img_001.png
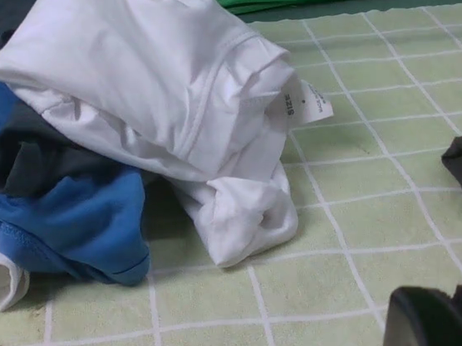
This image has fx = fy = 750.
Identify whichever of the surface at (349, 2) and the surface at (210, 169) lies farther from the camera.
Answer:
surface at (349, 2)
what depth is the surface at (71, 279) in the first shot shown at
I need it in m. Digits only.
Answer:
0.350
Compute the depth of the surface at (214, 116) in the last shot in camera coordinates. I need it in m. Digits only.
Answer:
0.369
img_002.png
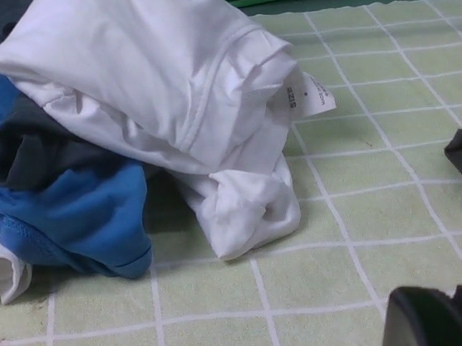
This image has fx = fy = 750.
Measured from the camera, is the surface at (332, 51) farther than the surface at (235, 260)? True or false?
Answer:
True.
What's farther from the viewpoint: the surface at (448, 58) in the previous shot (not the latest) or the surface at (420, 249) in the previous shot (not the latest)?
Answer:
surface at (448, 58) in the previous shot (not the latest)
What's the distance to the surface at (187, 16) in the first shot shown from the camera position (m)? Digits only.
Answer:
0.383
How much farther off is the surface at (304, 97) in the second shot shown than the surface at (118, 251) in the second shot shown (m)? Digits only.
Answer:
0.082
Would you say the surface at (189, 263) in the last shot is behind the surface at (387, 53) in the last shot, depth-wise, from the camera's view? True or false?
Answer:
False.
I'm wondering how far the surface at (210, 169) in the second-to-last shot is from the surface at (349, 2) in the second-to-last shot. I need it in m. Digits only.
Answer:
0.310
